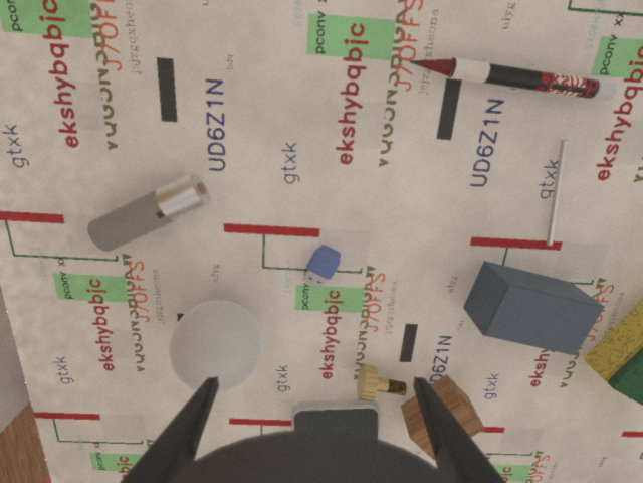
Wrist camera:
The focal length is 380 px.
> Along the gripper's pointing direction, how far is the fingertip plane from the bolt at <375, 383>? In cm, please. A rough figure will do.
10 centimeters
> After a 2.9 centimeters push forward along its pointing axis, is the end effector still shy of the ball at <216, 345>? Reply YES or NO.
YES
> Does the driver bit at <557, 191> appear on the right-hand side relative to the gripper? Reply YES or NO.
YES
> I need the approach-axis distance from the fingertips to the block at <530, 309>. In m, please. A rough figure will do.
0.09 meters
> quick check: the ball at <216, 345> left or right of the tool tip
left
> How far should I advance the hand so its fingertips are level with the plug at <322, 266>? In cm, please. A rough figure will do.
11 centimeters
